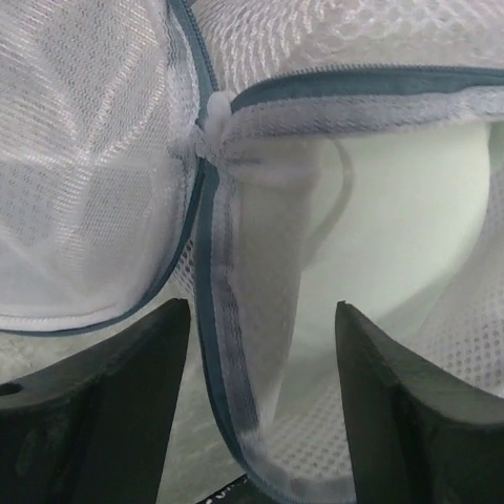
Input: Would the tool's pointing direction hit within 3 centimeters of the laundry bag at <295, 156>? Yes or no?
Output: no
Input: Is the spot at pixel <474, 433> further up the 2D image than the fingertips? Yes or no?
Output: no
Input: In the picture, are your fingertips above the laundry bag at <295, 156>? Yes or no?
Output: no
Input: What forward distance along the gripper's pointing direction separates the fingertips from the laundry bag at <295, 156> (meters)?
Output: 0.011
